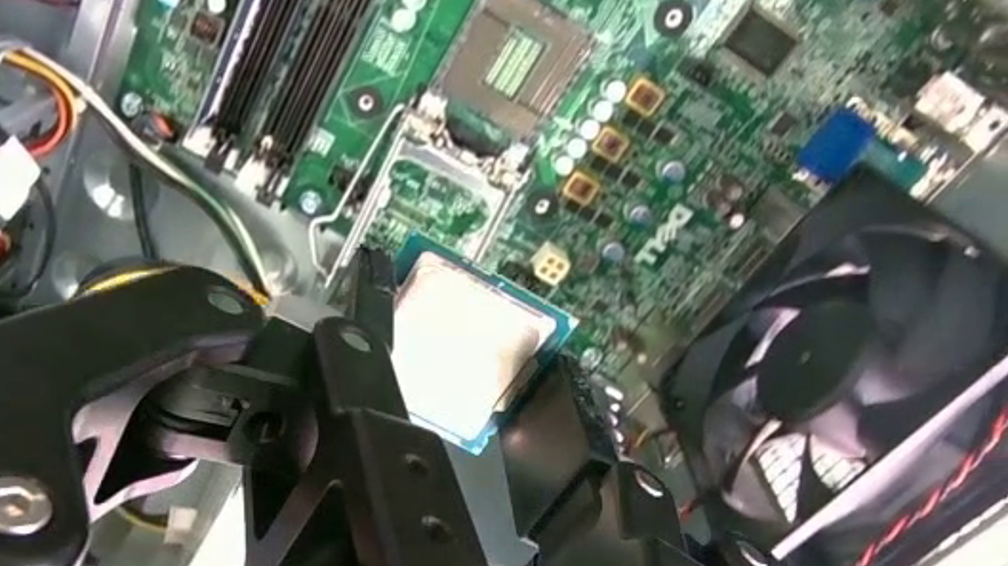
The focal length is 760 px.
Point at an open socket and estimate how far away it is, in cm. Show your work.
Pixel: (523, 60)
Edges: (465, 30), (564, 87)
Span in the image = √((564 − 465)² + (87 − 30)²) = 114 px
Physical span ≈ 3.9 cm
Distance = focal length × physical span ÷ span in the image = 760 × 3.9 ÷ 114 = 26.0 cm
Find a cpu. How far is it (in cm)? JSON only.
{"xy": [467, 349], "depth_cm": 15.2}
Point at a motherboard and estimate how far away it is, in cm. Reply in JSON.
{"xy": [713, 111], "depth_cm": 26.2}
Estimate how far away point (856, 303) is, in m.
0.199
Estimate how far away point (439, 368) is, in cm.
15.3
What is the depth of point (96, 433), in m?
0.087
